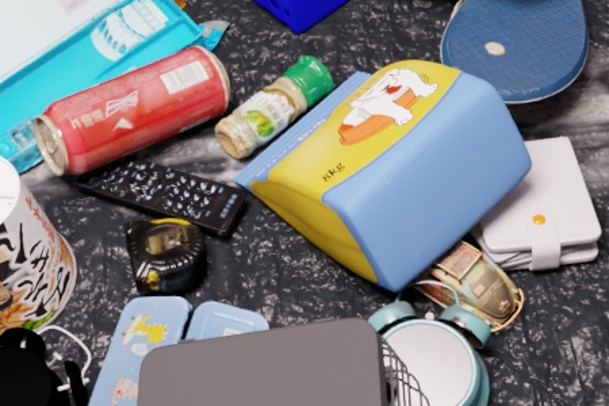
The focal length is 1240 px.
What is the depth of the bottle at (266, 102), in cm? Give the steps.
Edges: (223, 149), (326, 67)
Real size ≈ 11.5 cm
Apparent size = √((326 − 223)² + (149 − 67)²) = 132 px
Distance = focal length × real size ÷ apparent size = 1240 × 11.5 ÷ 132 = 108.0 cm
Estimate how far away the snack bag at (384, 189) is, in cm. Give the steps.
Edges: (312, 242), (488, 82)
Real size ≈ 19.0 cm
Apparent size = √((488 − 312)² + (242 − 82)²) = 238 px
Distance = focal length × real size ÷ apparent size = 1240 × 19.0 ÷ 238 = 99.0 cm
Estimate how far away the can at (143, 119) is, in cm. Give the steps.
Edges: (39, 150), (227, 71)
Real size ≈ 17.6 cm
Apparent size = √((227 − 39)² + (150 − 71)²) = 204 px
Distance = focal length × real size ÷ apparent size = 1240 × 17.6 ÷ 204 = 107.0 cm
